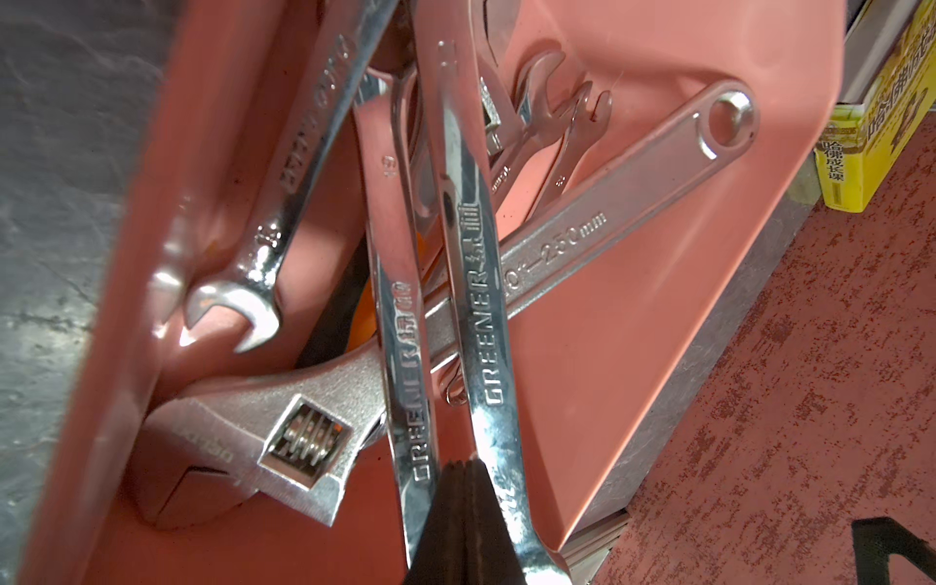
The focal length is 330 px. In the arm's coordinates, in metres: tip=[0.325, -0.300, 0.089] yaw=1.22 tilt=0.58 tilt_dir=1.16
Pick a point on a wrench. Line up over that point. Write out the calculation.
Wrench: pixel (238, 289)
Where the gripper would land: (442, 441)
Offset right in the picture ≈ -0.042 m
Offset up in the picture ≈ 0.039 m
Picture right, in the arm's axes = (cos(yaw), sin(yaw)) = (cos(1.22), sin(1.22)) = (0.344, 0.939)
Picture up, in the arm's axes = (-sin(yaw), cos(yaw)) = (-0.939, 0.344)
Move = offset right × picture right + offset up × picture up = -0.042 × (0.344, 0.939) + 0.039 × (-0.939, 0.344) = (-0.051, -0.026) m
Goal = tip + move = (0.325, -0.300) + (-0.051, -0.026) = (0.274, -0.326) m
Distance to move = √((-0.051)² + (-0.026)²) = 0.057 m
Lined up before moving (within 0.02 m)? 0.057 ≥ 0.02, so no
